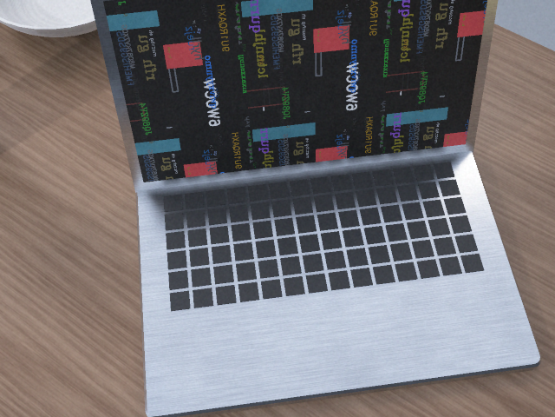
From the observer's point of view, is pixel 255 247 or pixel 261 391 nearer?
pixel 261 391

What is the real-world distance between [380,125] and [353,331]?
183 millimetres

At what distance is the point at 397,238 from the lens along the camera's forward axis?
2.061 ft

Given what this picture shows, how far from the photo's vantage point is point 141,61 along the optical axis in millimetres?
572

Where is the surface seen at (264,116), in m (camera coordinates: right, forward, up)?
(-0.011, 0.621, 0.078)

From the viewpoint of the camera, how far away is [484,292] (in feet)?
1.98

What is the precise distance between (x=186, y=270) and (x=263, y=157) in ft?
0.40

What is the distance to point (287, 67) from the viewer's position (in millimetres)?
592

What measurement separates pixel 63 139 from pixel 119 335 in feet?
0.70

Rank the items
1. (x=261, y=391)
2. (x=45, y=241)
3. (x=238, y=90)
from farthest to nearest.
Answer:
(x=45, y=241), (x=238, y=90), (x=261, y=391)

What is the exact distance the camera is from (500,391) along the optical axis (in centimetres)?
57.2

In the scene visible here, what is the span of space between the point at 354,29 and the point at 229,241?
0.669ft

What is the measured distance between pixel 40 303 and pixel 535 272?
1.383 feet

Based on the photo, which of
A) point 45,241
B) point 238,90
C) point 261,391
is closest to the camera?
point 261,391

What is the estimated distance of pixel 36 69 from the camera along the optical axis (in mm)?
747

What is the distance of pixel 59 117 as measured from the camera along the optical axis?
71.5cm

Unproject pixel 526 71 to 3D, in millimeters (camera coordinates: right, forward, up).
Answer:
(253, 740, 139)

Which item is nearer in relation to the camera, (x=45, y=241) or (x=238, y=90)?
(x=238, y=90)

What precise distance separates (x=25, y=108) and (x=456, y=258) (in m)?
0.44

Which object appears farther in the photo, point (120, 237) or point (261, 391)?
point (120, 237)

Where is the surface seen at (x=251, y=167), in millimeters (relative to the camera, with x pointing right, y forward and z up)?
(-24, 655, 37)

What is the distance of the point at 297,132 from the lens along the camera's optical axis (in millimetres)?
636

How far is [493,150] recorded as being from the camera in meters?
0.69
